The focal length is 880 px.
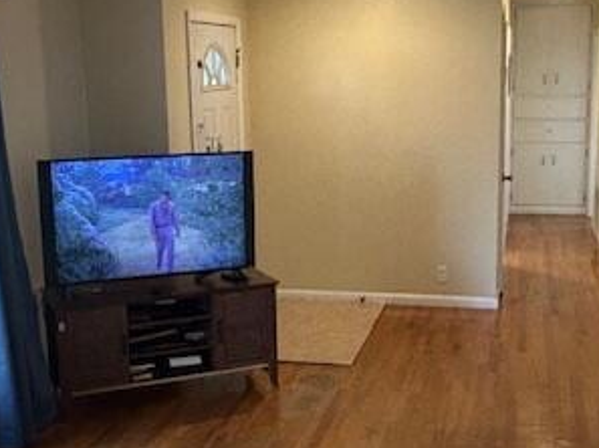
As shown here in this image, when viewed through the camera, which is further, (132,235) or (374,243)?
(374,243)

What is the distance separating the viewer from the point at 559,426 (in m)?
4.15

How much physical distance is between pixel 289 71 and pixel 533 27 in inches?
174

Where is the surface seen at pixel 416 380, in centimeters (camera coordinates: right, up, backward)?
(65, -86, -485)

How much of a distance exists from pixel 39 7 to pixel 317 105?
2262 millimetres

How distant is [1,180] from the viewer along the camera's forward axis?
152 inches

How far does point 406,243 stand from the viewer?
6275 millimetres

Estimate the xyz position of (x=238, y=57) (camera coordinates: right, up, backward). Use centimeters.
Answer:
(-40, 112, -600)

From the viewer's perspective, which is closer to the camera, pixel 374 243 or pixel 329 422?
pixel 329 422

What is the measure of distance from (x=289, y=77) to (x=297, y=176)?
0.70 m

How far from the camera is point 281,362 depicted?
523cm

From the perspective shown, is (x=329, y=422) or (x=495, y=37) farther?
(x=495, y=37)

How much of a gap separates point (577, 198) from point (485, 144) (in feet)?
14.6

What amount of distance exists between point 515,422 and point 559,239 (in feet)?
15.5

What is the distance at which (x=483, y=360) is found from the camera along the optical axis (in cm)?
514

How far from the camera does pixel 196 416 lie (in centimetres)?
443

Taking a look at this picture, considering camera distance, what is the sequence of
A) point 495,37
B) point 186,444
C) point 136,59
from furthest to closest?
point 495,37 > point 136,59 > point 186,444

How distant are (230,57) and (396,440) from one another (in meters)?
2.88

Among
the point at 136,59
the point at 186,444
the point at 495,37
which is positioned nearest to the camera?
the point at 186,444

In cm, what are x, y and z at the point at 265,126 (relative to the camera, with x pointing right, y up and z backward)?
(-24, 70, -635)

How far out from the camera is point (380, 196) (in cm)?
625

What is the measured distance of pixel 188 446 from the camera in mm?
4060

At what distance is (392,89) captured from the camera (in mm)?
6072
